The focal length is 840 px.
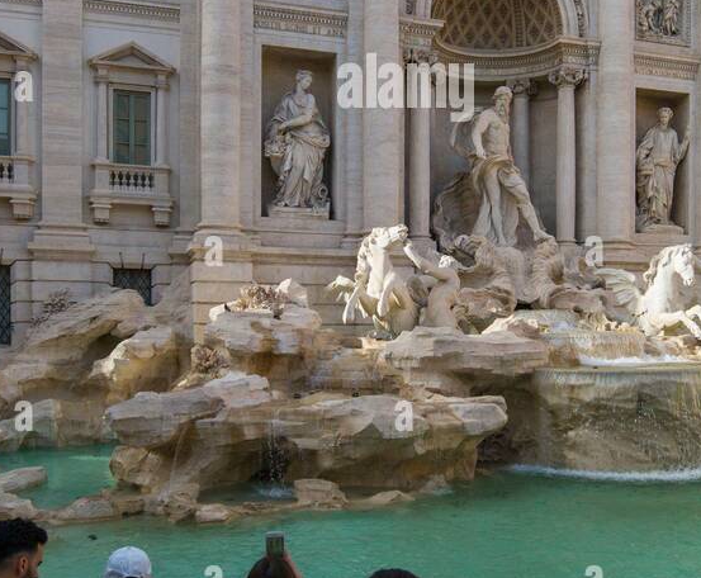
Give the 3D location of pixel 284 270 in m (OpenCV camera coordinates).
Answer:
(-1.25, -0.42, 16.53)

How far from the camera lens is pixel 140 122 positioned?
16.7 meters

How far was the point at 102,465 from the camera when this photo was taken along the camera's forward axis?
12.5 m

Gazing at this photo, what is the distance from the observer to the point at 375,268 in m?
13.7

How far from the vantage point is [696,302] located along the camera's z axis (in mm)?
16534

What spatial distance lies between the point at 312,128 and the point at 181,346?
5342 mm

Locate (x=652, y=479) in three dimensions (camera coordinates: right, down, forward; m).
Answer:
(4.18, 2.57, 11.89)

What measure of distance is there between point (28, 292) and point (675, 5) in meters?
16.1

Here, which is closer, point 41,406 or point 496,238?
point 41,406

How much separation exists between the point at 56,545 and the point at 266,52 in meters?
10.9

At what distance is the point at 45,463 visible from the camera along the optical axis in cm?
1271

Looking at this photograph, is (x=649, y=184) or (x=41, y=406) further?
(x=649, y=184)

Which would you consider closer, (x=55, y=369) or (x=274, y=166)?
(x=55, y=369)

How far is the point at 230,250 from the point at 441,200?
5267 mm

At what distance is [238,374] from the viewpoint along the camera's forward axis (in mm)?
11553

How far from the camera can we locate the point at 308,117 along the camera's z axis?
16.6 metres

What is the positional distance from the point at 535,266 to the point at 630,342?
321 cm

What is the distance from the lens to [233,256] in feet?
51.9

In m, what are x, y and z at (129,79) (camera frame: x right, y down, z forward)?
(-4.36, -4.18, 16.46)

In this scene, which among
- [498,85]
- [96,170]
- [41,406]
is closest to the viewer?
[41,406]

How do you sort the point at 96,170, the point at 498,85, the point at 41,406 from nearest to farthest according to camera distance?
the point at 41,406 < the point at 96,170 < the point at 498,85

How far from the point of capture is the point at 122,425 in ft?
34.5

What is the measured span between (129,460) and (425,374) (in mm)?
4074
